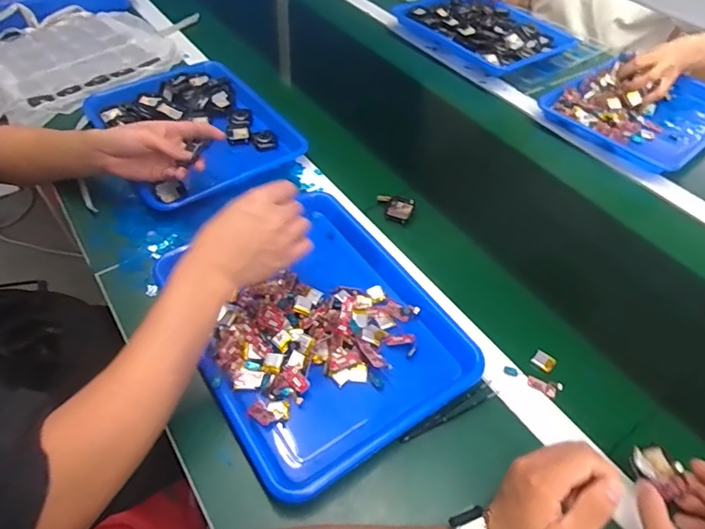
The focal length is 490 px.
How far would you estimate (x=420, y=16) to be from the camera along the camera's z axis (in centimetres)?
101.0

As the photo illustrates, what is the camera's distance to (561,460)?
0.36m

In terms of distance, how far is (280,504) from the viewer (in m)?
0.43

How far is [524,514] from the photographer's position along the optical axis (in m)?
0.35

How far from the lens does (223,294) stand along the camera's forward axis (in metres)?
0.45

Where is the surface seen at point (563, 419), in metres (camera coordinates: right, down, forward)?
(0.212, 0.157, 0.497)

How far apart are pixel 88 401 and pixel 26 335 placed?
0.25 meters

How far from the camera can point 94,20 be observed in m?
1.00

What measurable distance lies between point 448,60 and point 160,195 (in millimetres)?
612

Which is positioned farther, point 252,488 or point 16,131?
point 16,131

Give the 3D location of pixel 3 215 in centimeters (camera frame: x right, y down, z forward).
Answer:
(-116.0, -16.4, 163.5)

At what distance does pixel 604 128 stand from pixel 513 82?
195mm

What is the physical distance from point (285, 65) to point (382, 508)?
55.79 inches

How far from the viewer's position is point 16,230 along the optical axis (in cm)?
165.1

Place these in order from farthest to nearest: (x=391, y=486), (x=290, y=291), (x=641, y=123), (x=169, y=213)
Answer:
(x=641, y=123) → (x=169, y=213) → (x=290, y=291) → (x=391, y=486)

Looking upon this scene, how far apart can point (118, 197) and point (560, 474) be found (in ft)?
2.09

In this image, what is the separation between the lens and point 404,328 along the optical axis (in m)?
0.55

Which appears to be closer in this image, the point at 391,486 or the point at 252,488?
the point at 391,486

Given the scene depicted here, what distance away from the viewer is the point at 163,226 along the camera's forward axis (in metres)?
0.65

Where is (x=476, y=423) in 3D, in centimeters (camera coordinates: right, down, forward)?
(12.4, 15.8, 49.1)

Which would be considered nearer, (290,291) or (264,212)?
(264,212)

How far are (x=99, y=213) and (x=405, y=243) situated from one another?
1.381 feet

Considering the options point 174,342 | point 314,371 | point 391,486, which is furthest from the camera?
point 314,371
